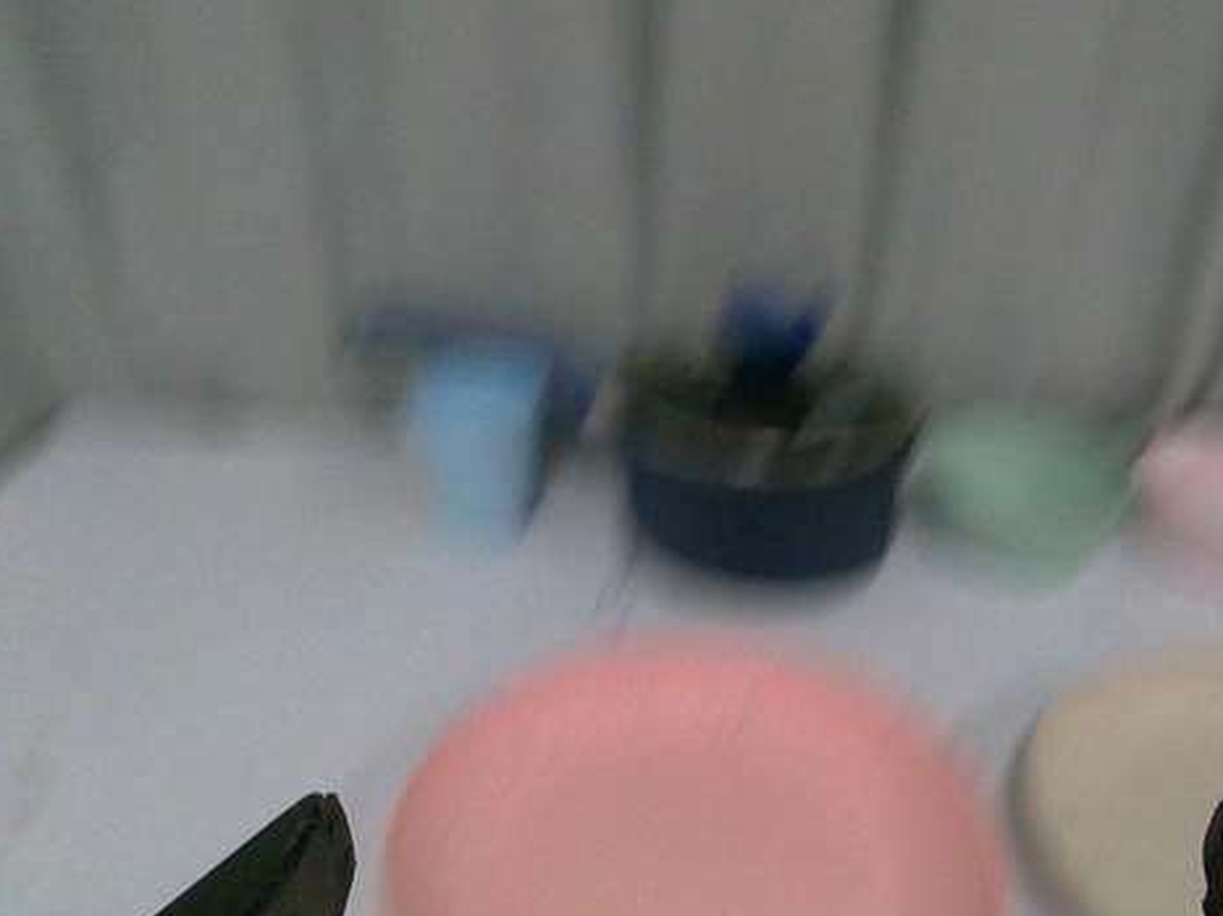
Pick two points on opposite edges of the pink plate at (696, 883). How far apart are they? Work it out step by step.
Real size ≈ 21.2 cm
Edges: (384, 891), (1003, 891)
Size in the image = 1003 − 384 = 619 px
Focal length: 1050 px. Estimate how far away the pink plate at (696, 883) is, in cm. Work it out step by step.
Distance = focal length × real size / size in the image = 1050 × 21.2 / 619 = 36.0 cm
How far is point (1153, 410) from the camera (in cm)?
57.7
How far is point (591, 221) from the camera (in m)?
0.596
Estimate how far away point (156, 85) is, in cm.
58.4
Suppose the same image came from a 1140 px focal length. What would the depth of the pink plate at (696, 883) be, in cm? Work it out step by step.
Distance = focal length × real size / size in the image = 1140 × 21.2 / 619 = 39.0 cm
